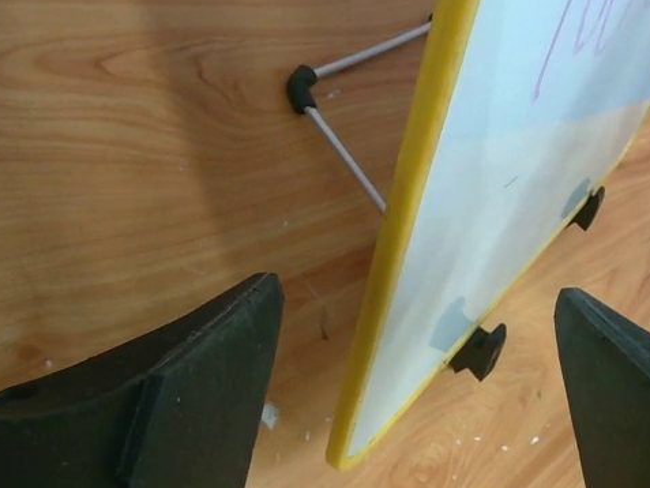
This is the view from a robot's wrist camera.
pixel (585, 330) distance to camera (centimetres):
12
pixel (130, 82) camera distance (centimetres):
24
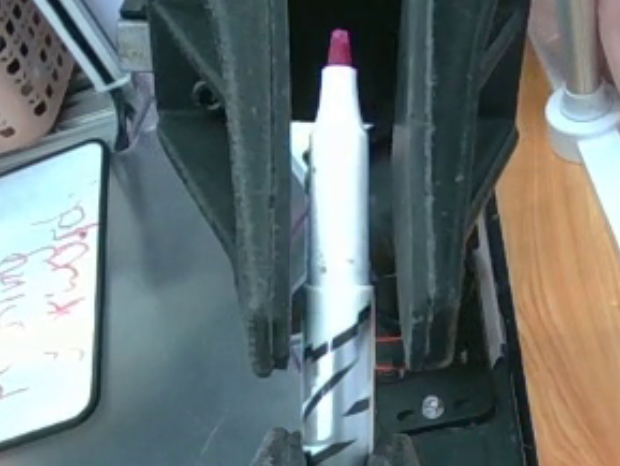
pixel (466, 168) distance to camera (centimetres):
12
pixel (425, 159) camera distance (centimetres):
12
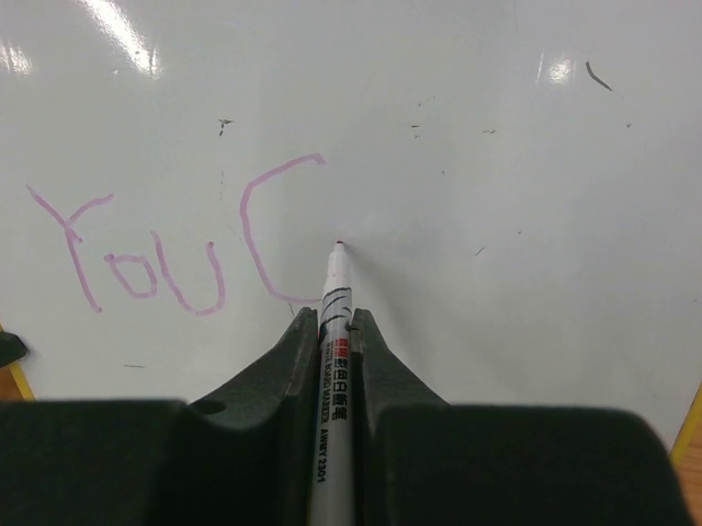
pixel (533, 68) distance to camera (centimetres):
16
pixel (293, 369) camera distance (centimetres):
10
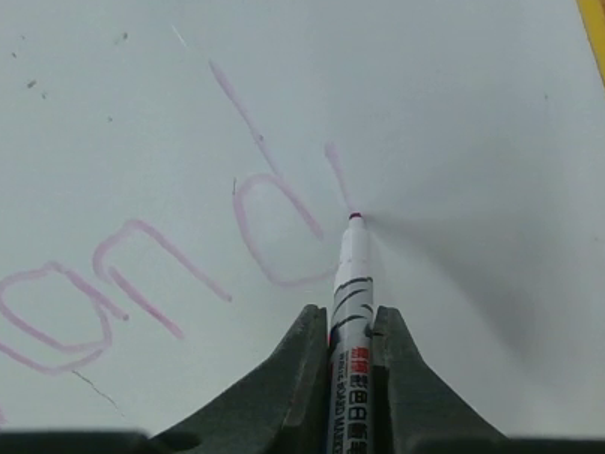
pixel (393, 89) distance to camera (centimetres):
18
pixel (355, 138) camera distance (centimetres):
19
